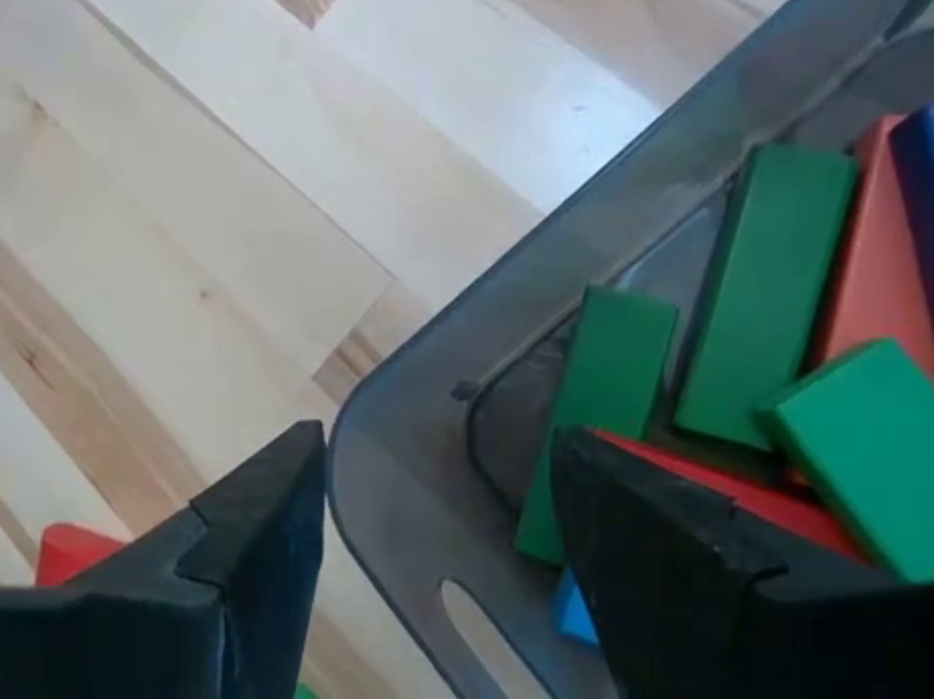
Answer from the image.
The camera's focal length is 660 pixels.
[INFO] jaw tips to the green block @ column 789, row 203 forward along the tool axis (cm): 7
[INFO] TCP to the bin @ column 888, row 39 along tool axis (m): 0.09
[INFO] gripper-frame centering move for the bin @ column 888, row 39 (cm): right 12, then up 7
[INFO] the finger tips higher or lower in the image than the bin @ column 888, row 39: lower
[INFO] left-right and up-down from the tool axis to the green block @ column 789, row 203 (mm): right 90, then up 31
